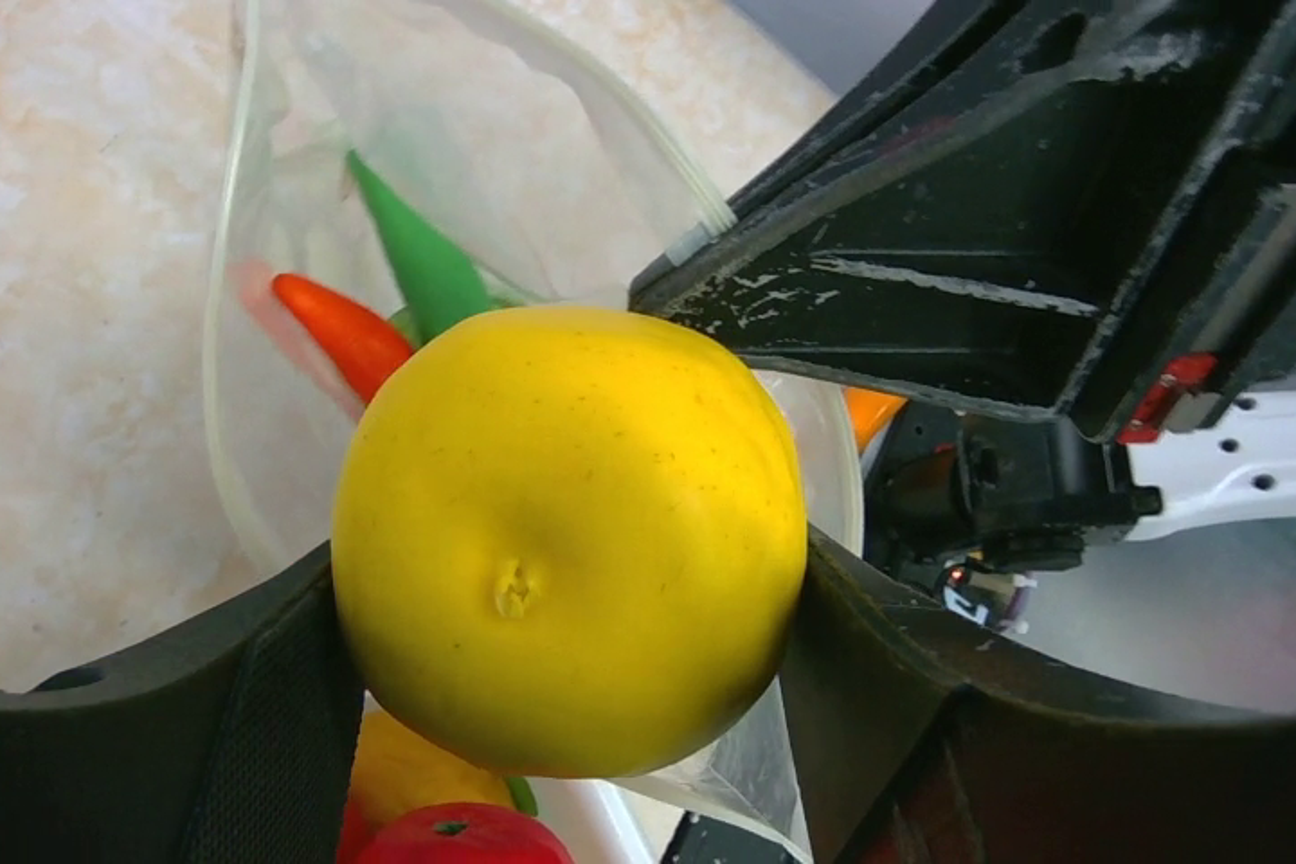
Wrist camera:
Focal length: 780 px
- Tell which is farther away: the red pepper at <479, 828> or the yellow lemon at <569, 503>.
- The red pepper.
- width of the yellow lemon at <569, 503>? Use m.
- 0.066 m.
